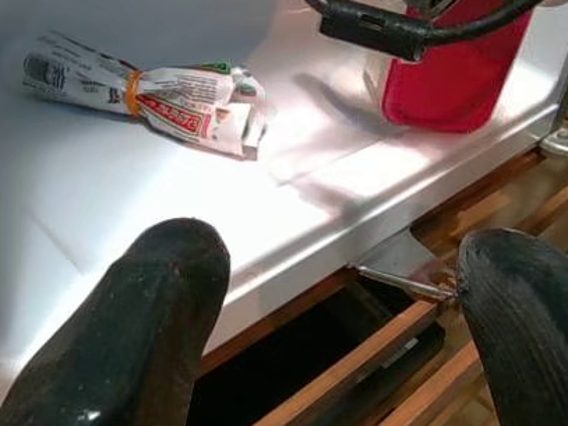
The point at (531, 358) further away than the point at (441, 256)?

no

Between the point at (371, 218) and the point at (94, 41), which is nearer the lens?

Looks like the point at (371, 218).

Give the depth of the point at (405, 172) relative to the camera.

Depth: 10.6 in.

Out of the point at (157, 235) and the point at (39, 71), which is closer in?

Pretty sure it's the point at (157, 235).

